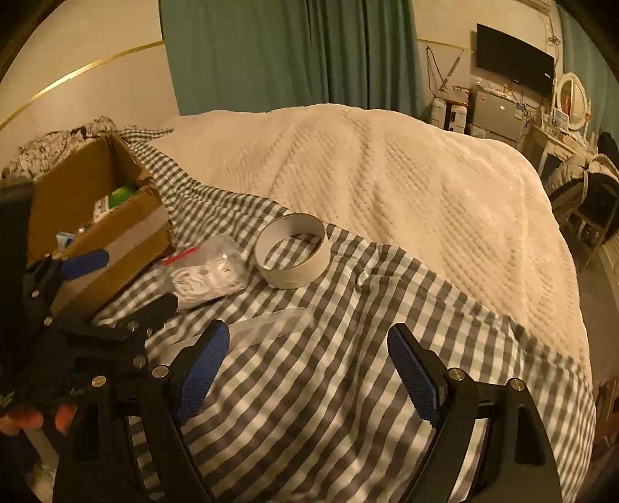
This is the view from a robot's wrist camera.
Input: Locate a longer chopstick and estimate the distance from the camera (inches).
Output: I can't answer that: there isn't a longer chopstick in the photo.
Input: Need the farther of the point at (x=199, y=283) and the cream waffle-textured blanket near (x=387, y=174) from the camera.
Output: Comparing the cream waffle-textured blanket near (x=387, y=174) and the point at (x=199, y=283), the more distant object is the cream waffle-textured blanket near (x=387, y=174).
